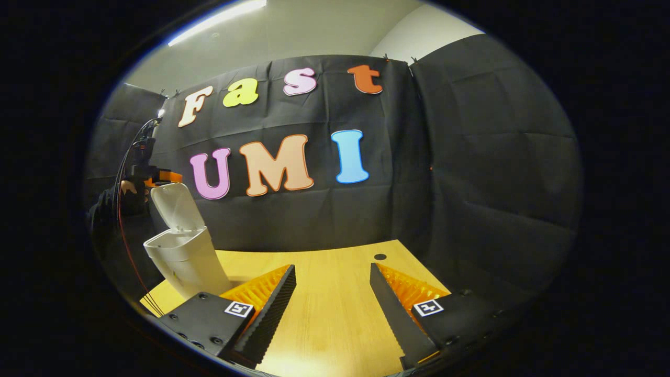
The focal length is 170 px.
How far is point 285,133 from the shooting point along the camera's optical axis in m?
0.758

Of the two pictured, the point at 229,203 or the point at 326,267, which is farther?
the point at 229,203

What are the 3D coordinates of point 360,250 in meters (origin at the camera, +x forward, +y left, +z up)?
(0.730, -0.137, -0.227)

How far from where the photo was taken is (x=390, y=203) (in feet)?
2.612

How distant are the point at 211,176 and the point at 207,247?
586 mm

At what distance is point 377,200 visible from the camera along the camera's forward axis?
79.6 cm

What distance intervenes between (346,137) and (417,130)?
394mm

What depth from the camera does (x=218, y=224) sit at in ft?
2.726

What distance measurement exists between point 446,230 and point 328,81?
3.552 ft

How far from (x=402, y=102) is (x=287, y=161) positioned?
72.0cm

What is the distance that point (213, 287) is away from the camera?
367 millimetres

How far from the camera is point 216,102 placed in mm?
711

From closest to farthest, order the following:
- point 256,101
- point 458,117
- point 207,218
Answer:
point 458,117 < point 256,101 < point 207,218

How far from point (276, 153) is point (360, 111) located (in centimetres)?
48.2

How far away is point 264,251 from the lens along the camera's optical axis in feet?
2.841

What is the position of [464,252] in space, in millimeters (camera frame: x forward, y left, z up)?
(606, -636, -256)

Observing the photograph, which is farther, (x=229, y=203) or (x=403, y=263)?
(x=229, y=203)

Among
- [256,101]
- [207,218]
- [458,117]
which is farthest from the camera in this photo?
[207,218]

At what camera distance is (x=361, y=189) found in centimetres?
79.2

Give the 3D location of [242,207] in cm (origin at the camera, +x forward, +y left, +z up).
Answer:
(81.7, 45.8, -1.2)

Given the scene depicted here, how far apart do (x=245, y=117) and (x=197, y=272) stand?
2.816 ft

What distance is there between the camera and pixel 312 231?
33.29 inches
